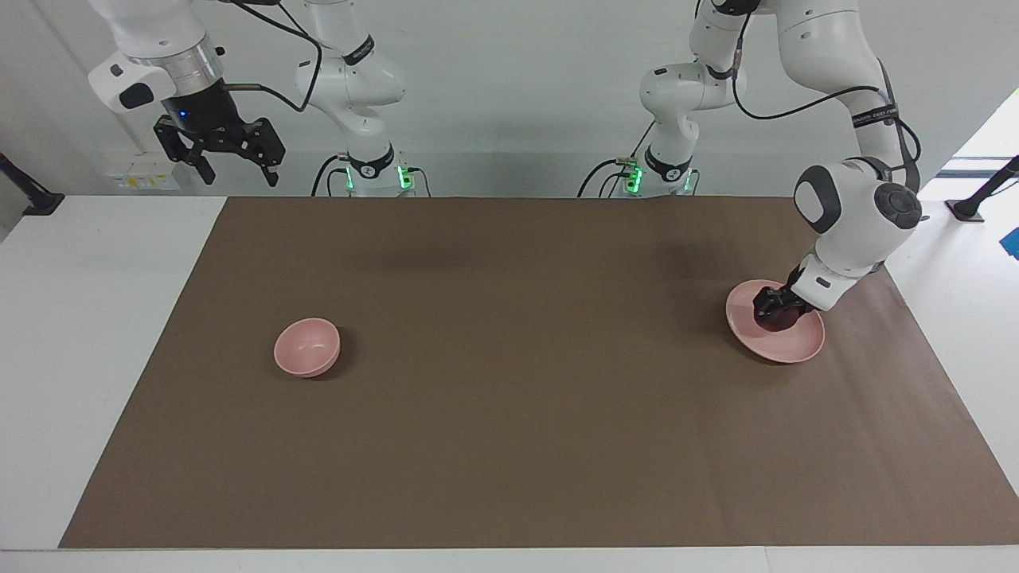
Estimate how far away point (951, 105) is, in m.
1.775
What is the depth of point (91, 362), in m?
0.955
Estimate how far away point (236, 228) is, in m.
1.170
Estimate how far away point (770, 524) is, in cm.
80.1
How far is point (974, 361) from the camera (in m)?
0.990
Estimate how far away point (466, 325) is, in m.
1.020
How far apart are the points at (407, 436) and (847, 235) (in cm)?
77.9
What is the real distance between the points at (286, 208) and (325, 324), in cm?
40.9
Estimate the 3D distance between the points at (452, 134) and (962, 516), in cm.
171.3
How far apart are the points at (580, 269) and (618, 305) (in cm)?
12.2
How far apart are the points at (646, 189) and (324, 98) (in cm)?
86.5
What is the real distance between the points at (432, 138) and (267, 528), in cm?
143.2
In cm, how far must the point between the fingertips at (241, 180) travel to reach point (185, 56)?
21.0
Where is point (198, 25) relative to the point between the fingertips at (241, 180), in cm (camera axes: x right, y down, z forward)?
5.2, -12.9, -17.9
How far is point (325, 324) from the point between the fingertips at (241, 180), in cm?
34.7
